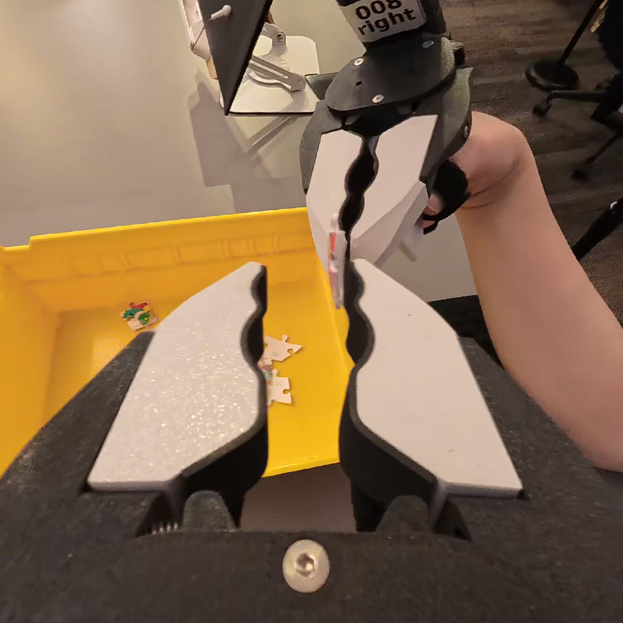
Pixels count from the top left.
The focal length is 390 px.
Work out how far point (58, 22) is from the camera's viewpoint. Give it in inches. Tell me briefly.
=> Maybe 27.7 in.
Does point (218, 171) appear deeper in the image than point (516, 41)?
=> No
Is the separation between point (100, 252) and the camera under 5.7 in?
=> No
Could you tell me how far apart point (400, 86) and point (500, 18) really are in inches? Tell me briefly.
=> Around 102.8 in.
